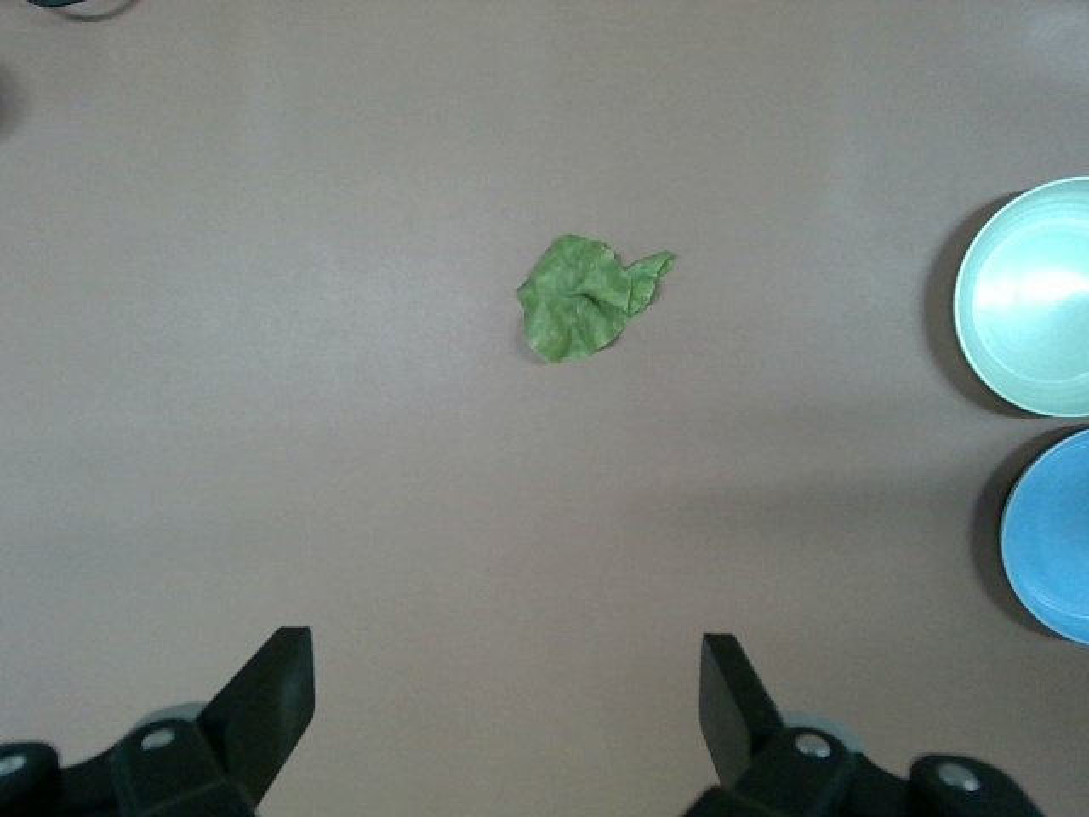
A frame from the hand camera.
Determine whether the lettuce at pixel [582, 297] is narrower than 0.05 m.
no
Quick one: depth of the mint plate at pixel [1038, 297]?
It's 55.9 cm away.
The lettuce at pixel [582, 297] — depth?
Maybe 57.7 cm.
